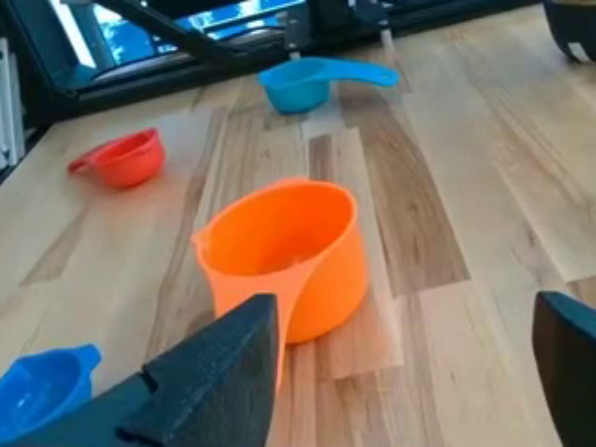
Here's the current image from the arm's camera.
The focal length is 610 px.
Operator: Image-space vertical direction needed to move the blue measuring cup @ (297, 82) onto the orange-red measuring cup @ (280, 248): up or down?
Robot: down
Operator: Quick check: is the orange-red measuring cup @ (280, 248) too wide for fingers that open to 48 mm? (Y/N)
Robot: Y
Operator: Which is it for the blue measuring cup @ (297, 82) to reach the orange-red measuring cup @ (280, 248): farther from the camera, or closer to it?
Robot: closer
